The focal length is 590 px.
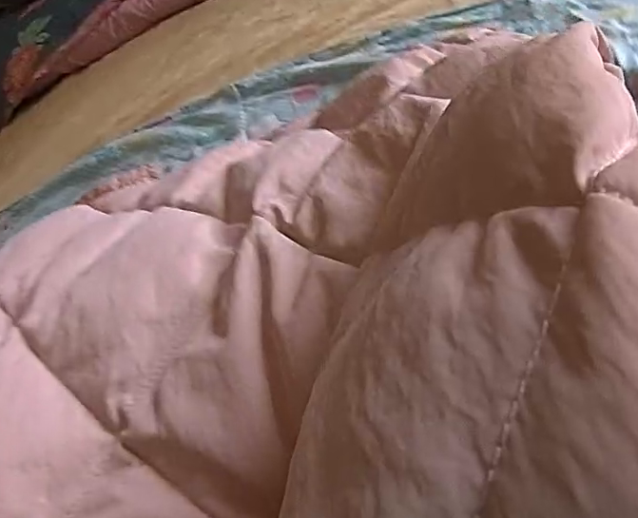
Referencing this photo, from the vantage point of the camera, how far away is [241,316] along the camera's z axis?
5.73 inches

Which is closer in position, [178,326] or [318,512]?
[318,512]

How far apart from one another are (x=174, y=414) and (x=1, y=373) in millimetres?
77

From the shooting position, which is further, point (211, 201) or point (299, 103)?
point (299, 103)

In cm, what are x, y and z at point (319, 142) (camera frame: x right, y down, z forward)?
(0.0, -4.0, 19.8)

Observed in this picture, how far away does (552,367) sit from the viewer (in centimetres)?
5.8

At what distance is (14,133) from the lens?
3.643 feet

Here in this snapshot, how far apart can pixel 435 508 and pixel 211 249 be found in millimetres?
126

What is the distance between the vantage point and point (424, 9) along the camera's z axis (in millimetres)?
568

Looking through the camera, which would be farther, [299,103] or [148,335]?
[299,103]

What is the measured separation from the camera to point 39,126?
0.997 meters

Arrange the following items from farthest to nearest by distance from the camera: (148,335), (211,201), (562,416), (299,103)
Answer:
(299,103) > (211,201) > (148,335) > (562,416)

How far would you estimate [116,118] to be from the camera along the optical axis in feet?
2.379

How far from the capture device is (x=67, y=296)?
0.181 m

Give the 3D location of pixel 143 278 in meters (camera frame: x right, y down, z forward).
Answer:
(-0.053, 0.005, 0.171)

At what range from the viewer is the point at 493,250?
0.237 feet

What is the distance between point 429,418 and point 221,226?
131mm

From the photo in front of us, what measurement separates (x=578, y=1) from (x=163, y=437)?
0.492 m

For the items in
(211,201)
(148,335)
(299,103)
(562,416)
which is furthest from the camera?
(299,103)

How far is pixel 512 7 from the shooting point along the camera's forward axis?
485 millimetres

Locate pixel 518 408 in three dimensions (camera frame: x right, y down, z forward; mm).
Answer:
(21, 15, 57)

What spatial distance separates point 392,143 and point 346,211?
0.091 feet

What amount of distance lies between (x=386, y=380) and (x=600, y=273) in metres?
0.028
